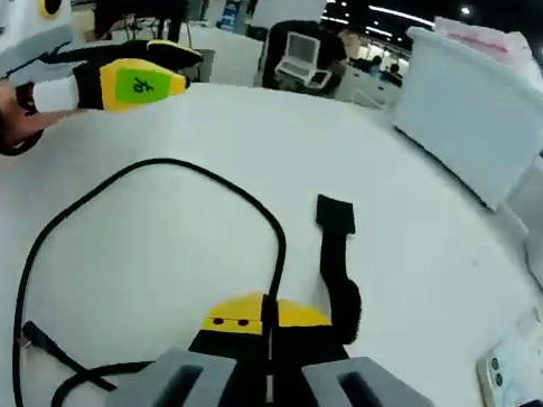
I want to know how far the black velcro strap seen at (336, 255) is from the camera.
Answer:
About 16.5cm
Which of these two is further from the camera: pixel (171, 24), pixel (247, 182)?
Answer:
Pixel (171, 24)
Tell me: pixel (122, 335) or the white desk seen at (174, 133), which is nearer the camera?
Answer:
Pixel (122, 335)
Distance, the black velcro strap seen at (336, 255) to pixel (158, 122)?
Answer:
About 23.9cm
how far away is pixel (158, 122) from the camera in this shot
Answer:
About 24.6cm
